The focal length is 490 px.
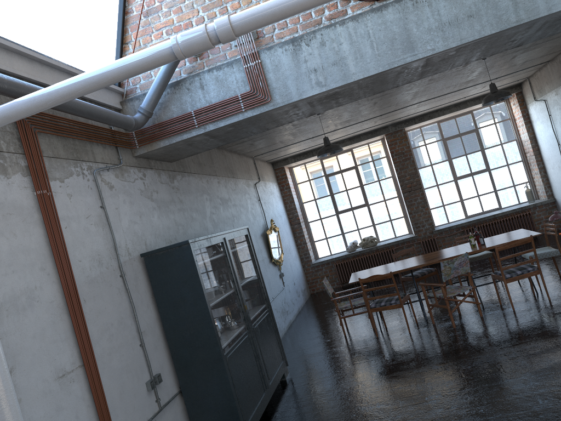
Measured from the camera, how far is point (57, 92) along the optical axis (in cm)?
231

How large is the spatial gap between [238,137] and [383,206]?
854 cm

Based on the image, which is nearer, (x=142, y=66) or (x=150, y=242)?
(x=142, y=66)

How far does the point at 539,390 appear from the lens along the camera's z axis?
4576 mm

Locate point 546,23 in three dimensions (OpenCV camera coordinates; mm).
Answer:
(2797, -1967, 5109)

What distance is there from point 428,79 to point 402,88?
1.49 ft

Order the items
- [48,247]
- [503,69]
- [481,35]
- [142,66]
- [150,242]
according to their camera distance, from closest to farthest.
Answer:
[142,66] < [48,247] < [481,35] < [150,242] < [503,69]

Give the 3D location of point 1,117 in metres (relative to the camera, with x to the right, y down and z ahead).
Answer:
(-1.37, -0.46, 2.38)

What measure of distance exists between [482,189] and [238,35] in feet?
41.9

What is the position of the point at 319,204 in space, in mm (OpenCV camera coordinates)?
(1150, -171, 14461)

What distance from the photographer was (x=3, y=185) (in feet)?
11.7

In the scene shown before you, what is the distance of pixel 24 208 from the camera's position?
12.2ft

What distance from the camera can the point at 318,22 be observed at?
5335 mm

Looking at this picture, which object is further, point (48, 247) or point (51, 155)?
point (51, 155)

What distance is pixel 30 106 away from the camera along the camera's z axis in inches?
92.5

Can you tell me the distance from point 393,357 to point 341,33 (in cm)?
425

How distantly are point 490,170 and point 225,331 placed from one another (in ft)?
34.8

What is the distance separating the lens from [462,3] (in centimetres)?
494

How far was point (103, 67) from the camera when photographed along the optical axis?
2268mm

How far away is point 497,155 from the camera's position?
1345 cm

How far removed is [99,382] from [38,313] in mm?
794

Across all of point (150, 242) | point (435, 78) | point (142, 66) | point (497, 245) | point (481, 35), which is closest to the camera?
point (142, 66)

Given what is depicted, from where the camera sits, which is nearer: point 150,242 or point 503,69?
point 150,242
